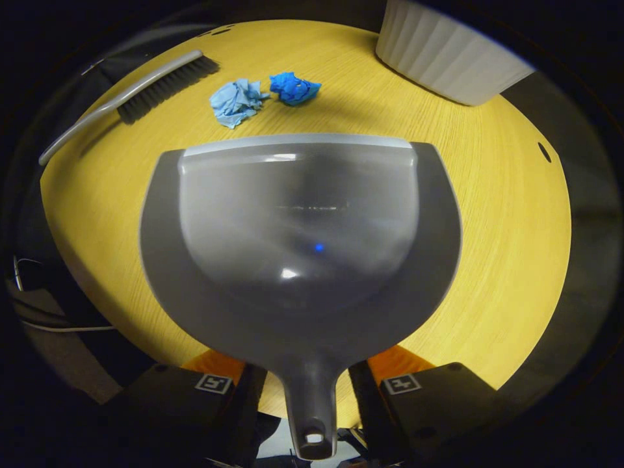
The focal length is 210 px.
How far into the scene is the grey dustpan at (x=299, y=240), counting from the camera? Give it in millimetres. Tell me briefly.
The z-distance from the camera to the grey dustpan at (x=299, y=240) is 138 millimetres.

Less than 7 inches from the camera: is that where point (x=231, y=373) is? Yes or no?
yes

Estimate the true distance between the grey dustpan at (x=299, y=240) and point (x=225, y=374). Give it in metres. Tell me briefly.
The actual distance between the grey dustpan at (x=299, y=240) and point (x=225, y=374) is close to 0.103 metres.

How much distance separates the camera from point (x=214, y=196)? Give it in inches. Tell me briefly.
From where the picture was taken, point (x=214, y=196) is about 5.3 inches away.

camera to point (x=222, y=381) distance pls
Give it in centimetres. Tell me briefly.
The distance from the camera to point (x=222, y=381) is 6.0 centimetres.

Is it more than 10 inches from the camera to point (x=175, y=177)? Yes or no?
no

